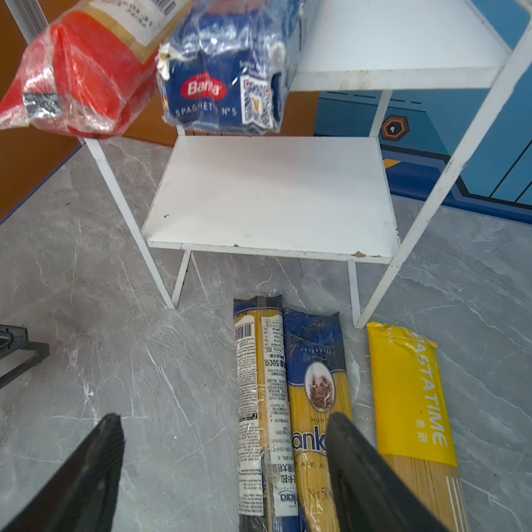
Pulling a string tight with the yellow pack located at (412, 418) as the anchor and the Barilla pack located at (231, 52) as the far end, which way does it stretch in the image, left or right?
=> Left.
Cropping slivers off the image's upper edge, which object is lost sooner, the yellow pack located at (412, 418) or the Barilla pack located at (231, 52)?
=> The Barilla pack.
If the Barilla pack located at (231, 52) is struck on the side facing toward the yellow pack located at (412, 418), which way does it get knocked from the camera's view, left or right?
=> Left.
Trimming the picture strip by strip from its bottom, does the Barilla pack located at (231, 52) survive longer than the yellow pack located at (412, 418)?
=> Yes.
